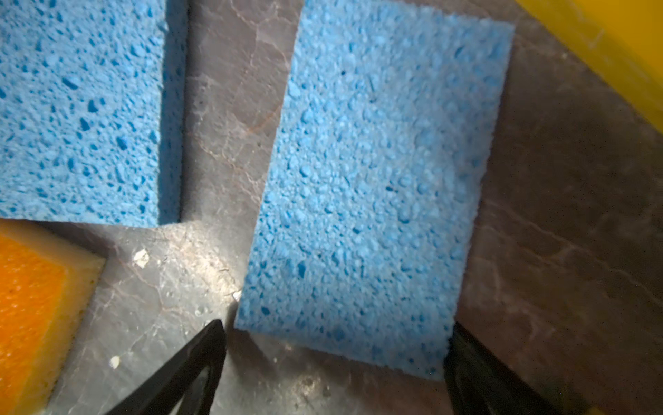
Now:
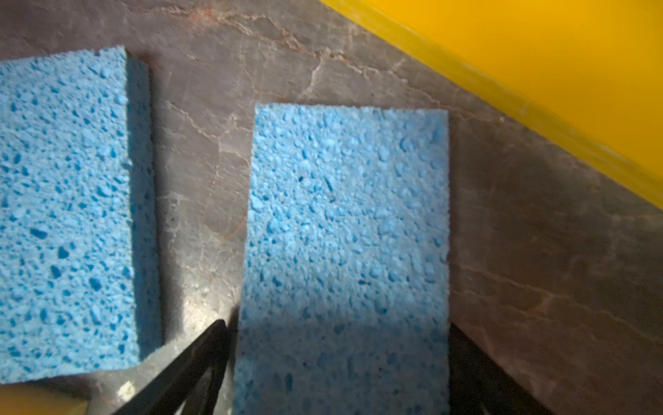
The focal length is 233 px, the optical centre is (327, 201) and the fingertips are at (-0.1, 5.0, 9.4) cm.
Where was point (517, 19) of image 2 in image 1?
out of view
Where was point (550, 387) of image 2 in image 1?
[549, 332]
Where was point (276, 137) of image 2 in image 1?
[324, 23]
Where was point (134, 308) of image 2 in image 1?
[158, 172]
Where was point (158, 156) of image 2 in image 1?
[192, 34]
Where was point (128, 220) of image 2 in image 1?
[160, 85]
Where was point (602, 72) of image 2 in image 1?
out of view
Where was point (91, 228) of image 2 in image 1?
[122, 87]
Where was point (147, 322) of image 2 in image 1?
[167, 193]
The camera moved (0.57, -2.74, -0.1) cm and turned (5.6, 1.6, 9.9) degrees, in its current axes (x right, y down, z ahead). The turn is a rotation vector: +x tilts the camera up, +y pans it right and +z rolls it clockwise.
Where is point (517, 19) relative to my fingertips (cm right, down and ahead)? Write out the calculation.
In image 1: out of view, so can't triangulate
Estimated depth ≈ 9.9 cm
Right of the camera ≈ 8.1 cm
Down from the camera ≈ -7.2 cm
From the fingertips = (right, down, depth) - fingertips = (8.1, -7.2, 9.9) - (-0.1, 5.0, 9.4) = (8.2, -12.2, 0.5) cm
Is that point where the fingertips would close? no
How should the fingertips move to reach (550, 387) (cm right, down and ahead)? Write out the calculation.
In image 1: (549, 332)
Lens distortion: small
With the camera's turn undone = (549, 332) rotated by (-5.6, -1.6, -9.9) degrees = (570, 318)
Disparity in y = 318 - 387 = -69 px
Pixels from centre = 318 - 201 = 117 px
Depth = (focal length * move down - pixels from centre * move ahead) / disparity = (233 * (-2.74) - 117 * (-0.1)) / (-69) = (-638.42 - (-11.7)) / (-69) = -626.72 / (-69) = 9.1 cm
Right of the camera ≈ 8.7 cm
Down from the camera ≈ 6.8 cm
From the fingertips = (right, down, depth) - fingertips = (8.7, 6.8, 9.1) - (-0.1, 5.0, 9.4) = (8.8, 1.8, -0.3) cm
Is that point where the fingertips would close? no
